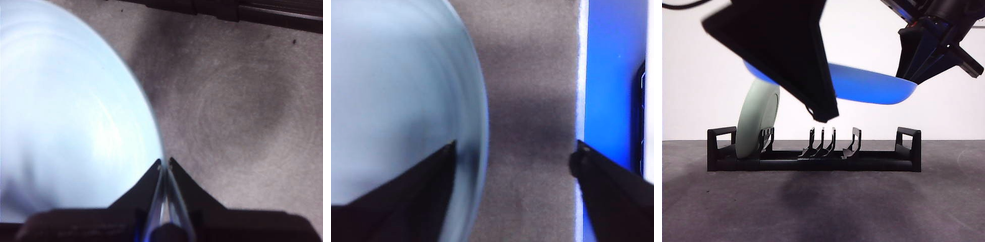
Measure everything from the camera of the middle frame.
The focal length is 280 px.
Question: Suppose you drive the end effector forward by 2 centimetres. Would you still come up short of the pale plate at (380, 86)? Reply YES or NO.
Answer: YES

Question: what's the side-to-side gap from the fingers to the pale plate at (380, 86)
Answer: For the fingers to line up with the pale plate at (380, 86), the hand should shift 77 millimetres left.

